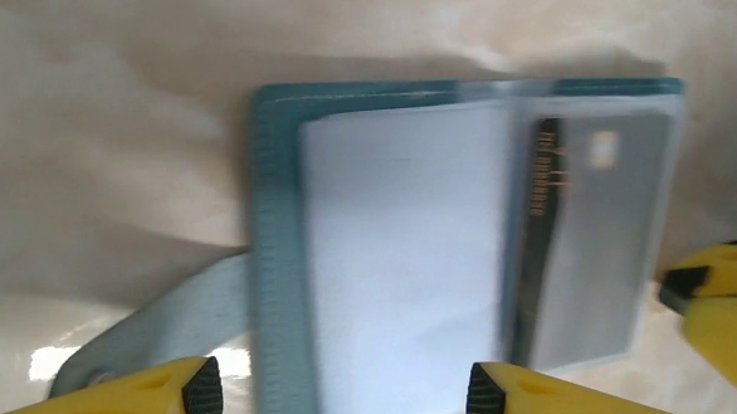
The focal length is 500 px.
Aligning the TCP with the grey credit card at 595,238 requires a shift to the right.
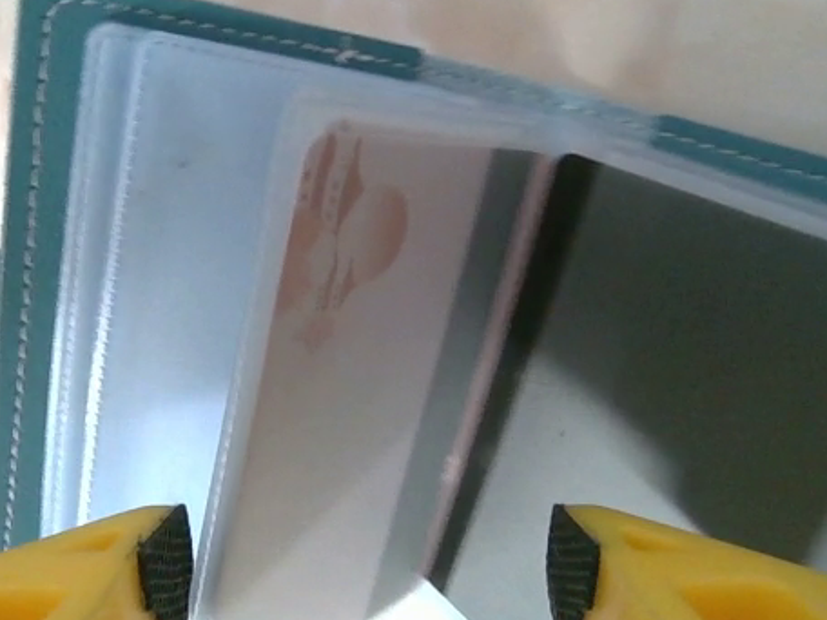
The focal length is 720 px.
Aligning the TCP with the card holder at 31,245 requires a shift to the left.
